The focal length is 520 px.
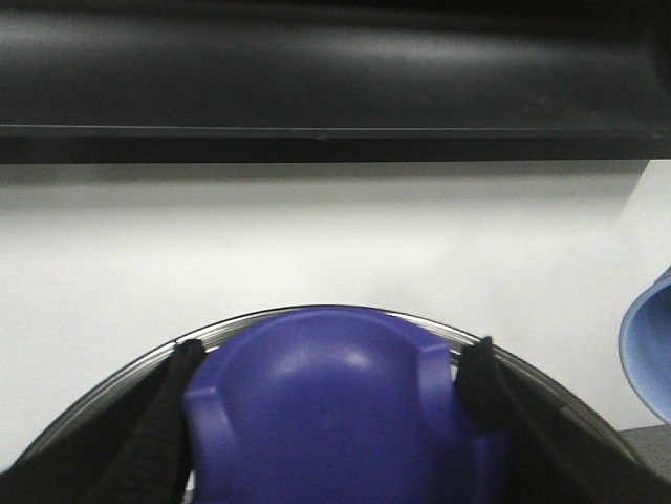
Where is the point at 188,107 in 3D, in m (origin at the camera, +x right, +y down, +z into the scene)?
(-0.093, -0.077, 0.325)

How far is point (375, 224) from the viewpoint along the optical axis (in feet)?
1.407

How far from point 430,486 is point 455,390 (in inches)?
0.71

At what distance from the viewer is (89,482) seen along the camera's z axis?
6.4cm

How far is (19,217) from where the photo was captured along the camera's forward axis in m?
0.368

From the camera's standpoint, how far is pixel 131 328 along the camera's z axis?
407 millimetres

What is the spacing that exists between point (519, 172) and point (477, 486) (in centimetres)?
39.2

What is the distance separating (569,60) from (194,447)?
0.404 metres

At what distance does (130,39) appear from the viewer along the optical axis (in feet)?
1.060

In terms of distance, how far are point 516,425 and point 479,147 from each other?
0.977ft

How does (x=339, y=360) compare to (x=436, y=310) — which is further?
(x=436, y=310)

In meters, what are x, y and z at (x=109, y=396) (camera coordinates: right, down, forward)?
(-0.063, 0.046, 0.146)

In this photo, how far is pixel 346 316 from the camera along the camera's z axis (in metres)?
0.110

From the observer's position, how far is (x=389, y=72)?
0.361 metres

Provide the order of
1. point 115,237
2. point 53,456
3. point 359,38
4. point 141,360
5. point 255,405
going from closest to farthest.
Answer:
1. point 53,456
2. point 255,405
3. point 141,360
4. point 359,38
5. point 115,237

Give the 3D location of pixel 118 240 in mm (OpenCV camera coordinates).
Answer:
(-162, 7, 387)

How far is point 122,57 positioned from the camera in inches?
12.63

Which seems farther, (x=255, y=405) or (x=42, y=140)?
(x=42, y=140)

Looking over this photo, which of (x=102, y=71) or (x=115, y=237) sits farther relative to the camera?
(x=115, y=237)

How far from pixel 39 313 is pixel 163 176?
0.453 feet

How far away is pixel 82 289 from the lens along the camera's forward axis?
391 mm

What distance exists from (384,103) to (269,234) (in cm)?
13.6

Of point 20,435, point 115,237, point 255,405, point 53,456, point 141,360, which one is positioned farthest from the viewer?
point 20,435
